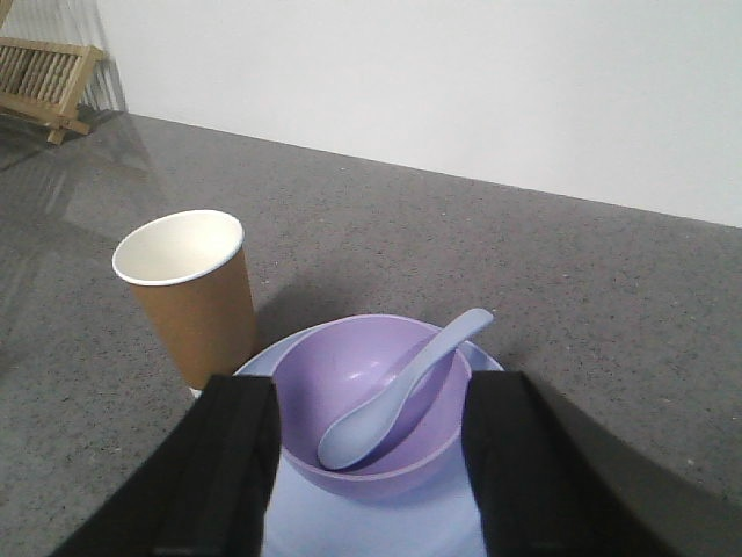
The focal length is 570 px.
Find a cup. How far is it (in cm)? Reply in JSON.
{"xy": [190, 295], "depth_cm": 37.5}
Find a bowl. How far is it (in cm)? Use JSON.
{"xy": [342, 369], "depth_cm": 42.4}
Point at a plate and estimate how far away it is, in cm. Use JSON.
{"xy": [383, 521], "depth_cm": 35.1}
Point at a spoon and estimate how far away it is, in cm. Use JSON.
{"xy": [400, 383], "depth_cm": 38.5}
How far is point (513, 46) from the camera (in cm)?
59.3
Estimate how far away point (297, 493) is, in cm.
37.2
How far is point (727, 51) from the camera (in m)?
0.493
